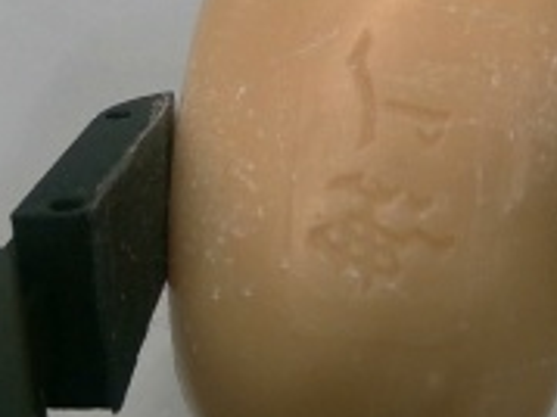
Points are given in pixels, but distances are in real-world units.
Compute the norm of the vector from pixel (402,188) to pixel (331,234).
10 mm.
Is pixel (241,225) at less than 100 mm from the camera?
Yes.
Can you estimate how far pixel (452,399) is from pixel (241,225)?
32 mm.
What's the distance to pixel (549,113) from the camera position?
81 mm.
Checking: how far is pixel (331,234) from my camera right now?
77 mm.
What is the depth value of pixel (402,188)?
76 mm.
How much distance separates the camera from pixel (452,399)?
80 mm.
